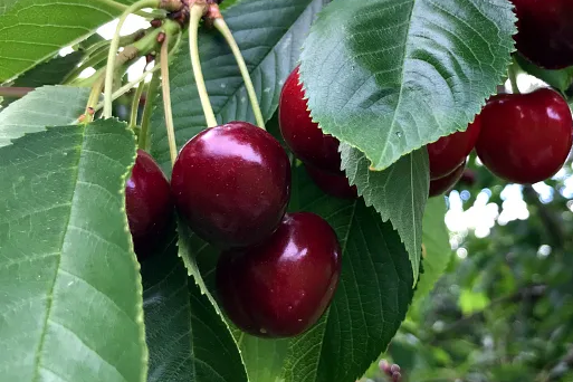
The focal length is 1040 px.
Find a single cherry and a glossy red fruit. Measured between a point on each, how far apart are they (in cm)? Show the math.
Single cherry: pixel (282, 278), depth ≈ 20.5 cm
Glossy red fruit: pixel (232, 184), depth ≈ 19.6 cm
Offset in the image plane ≈ 2.1 cm
Depth offset = 20.5 - 19.6 = 0.9 cm
Distance = sqrt(offset in the image plane^2 + depth offset^2) = sqrt(2.1^2 + 0.9^2) = 2.3 cm
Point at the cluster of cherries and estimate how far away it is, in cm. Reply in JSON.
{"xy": [242, 227], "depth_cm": 20.0}
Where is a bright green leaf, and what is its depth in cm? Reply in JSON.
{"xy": [409, 48], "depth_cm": 20.2}
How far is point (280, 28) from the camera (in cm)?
26.0
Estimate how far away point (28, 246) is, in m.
0.172
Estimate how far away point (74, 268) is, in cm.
16.8
